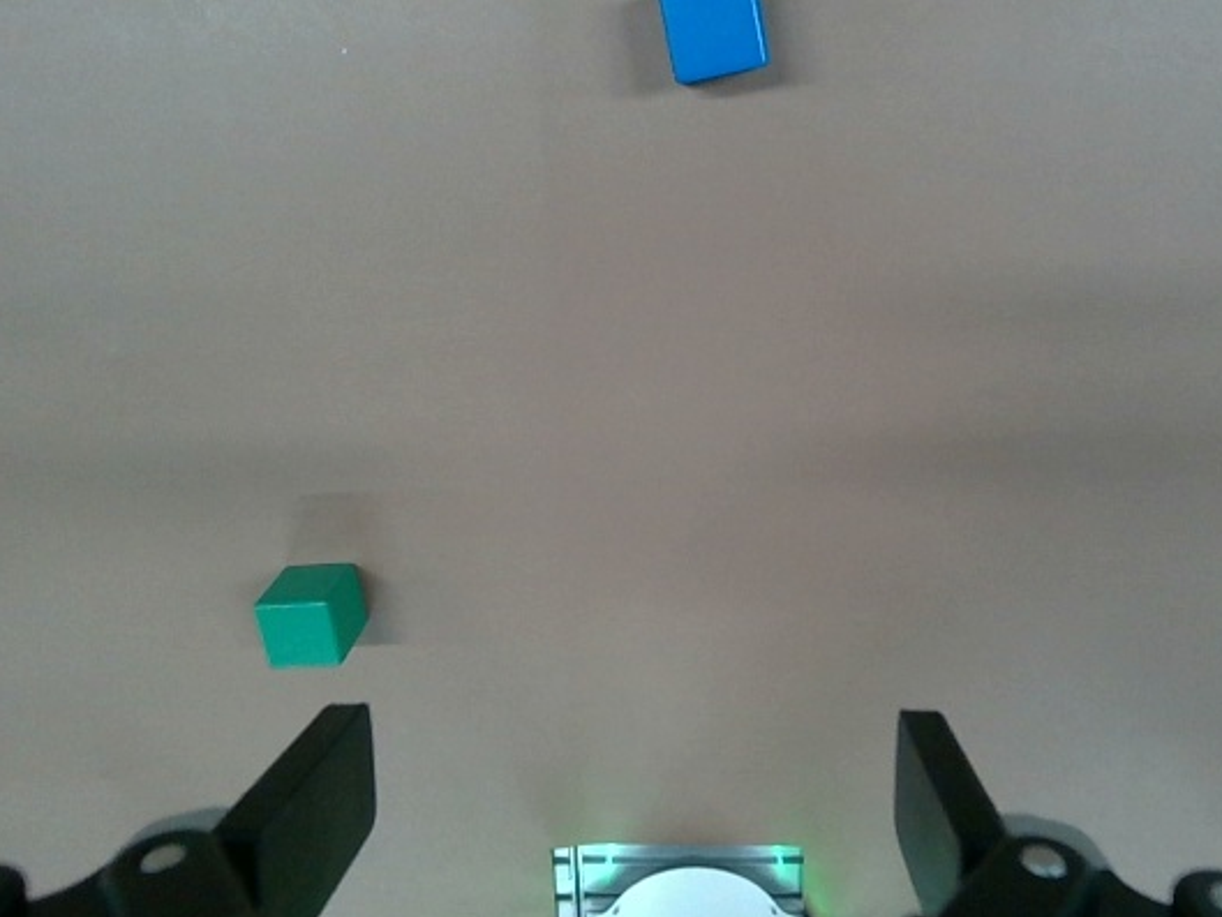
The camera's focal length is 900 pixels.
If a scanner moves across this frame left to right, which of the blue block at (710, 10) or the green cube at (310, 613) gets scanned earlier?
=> the green cube
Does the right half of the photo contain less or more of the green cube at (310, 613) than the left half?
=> less
